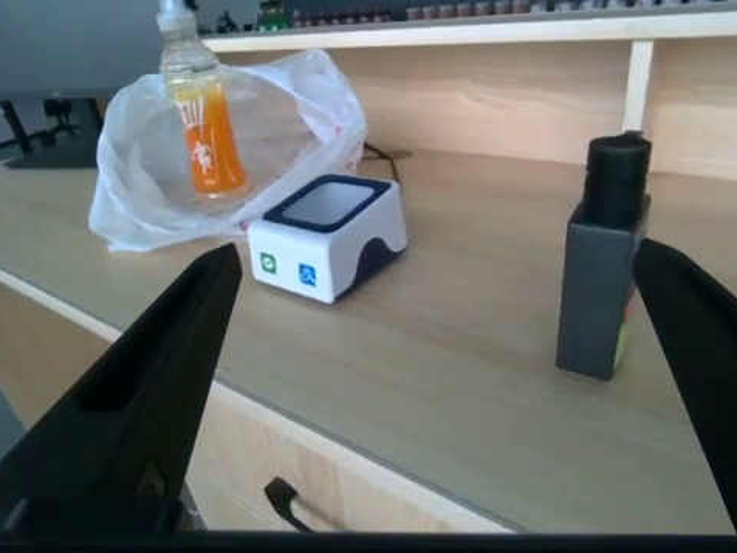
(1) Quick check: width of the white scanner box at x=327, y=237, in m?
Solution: 0.143 metres
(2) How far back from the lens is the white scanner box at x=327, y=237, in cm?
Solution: 39.5 centimetres
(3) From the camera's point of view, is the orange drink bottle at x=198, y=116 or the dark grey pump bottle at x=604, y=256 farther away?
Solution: The orange drink bottle
